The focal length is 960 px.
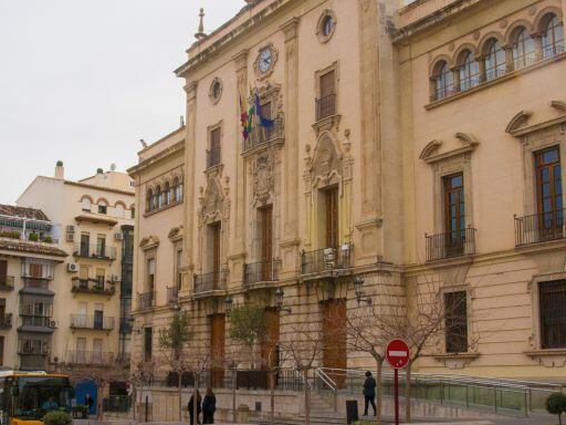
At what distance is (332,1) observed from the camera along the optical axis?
35703mm

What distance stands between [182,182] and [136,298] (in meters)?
6.98

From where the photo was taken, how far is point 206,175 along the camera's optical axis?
142ft

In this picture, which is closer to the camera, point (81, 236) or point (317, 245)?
point (317, 245)

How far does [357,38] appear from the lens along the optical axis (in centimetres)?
3403

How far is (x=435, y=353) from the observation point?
30.3 m

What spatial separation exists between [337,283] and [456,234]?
478cm

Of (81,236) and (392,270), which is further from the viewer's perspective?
(81,236)

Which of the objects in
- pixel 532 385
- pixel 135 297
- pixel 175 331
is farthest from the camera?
pixel 135 297

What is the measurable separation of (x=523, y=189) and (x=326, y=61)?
10527 millimetres

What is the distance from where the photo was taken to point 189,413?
32942mm

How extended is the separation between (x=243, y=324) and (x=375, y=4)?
40.8 feet

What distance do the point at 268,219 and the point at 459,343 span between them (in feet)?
37.5

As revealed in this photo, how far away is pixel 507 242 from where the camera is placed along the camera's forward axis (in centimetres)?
2833

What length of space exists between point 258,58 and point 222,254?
8487 millimetres

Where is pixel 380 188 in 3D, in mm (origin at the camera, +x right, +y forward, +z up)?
(3215, 32065, 791)

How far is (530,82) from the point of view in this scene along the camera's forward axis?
28.4 m

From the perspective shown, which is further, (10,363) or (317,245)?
(10,363)

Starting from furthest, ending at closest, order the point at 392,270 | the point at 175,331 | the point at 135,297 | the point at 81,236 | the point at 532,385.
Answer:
the point at 81,236 > the point at 135,297 > the point at 175,331 > the point at 392,270 > the point at 532,385

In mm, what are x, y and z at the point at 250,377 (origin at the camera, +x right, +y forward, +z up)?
(-1215, 35754, -6076)

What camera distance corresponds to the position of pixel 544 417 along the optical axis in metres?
24.7

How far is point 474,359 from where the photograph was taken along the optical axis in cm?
2875

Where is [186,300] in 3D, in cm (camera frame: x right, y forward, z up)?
(-436, 4338, -395)
